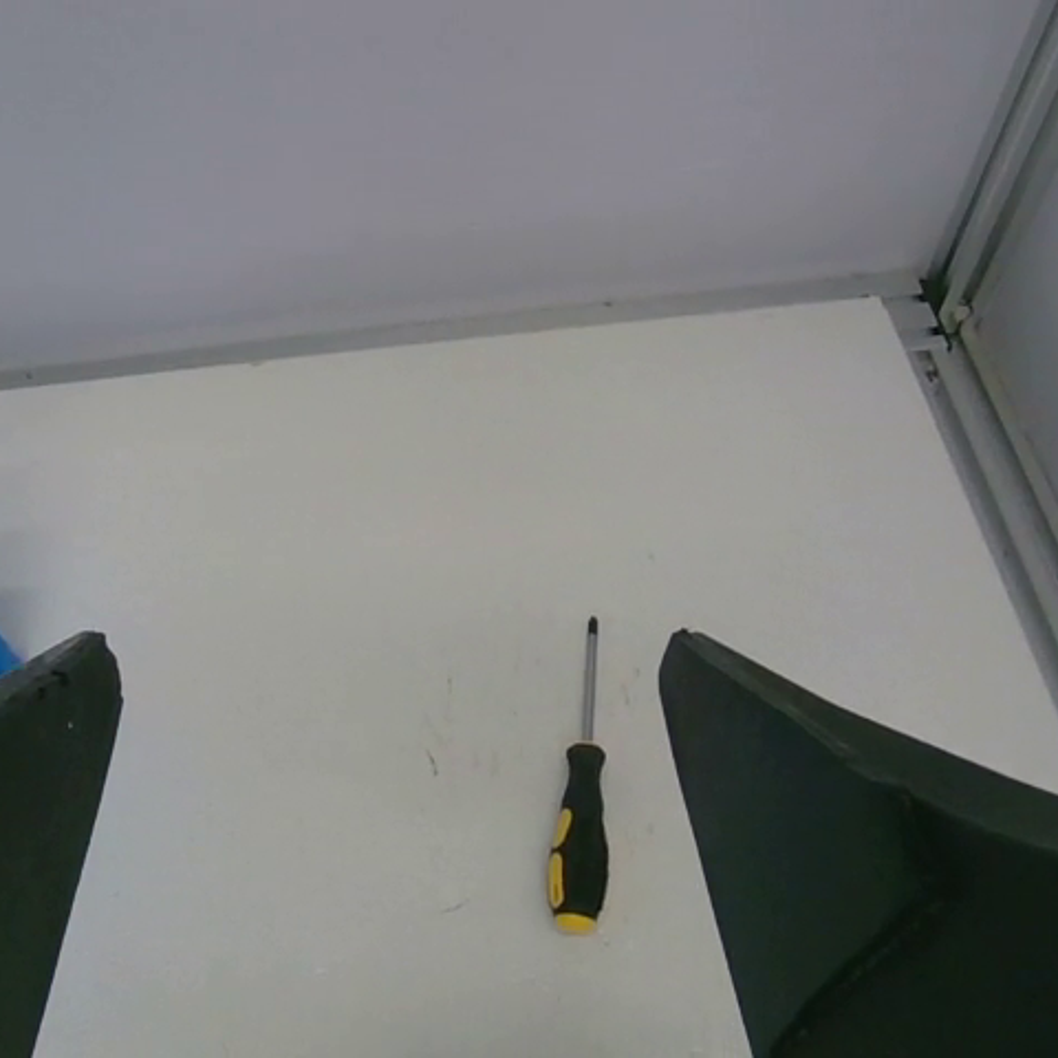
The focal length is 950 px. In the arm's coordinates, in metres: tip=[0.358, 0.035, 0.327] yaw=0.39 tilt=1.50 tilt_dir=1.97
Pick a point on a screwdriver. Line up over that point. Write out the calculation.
Screwdriver: pixel (576, 858)
Where the gripper would land: (504, 1000)
Offset right in the picture ≈ 0.035 m
Offset up in the picture ≈ 0.051 m
Picture right, in the arm's axes = (cos(yaw), sin(yaw)) = (cos(0.39), sin(0.39)) = (0.925, 0.380)
Picture up, in the arm's axes = (-sin(yaw), cos(yaw)) = (-0.380, 0.925)
Move = offset right × picture right + offset up × picture up = 0.035 × (0.925, 0.380) + 0.051 × (-0.380, 0.925) = (0.013, 0.060) m
Target = tip + move = (0.358, 0.035) + (0.013, 0.060) = (0.371, 0.095) m
Distance to move = √(0.013² + 0.060²) = 0.061 m
Already lined up (within 0.02 m)? 0.061 ≥ 0.02, so no
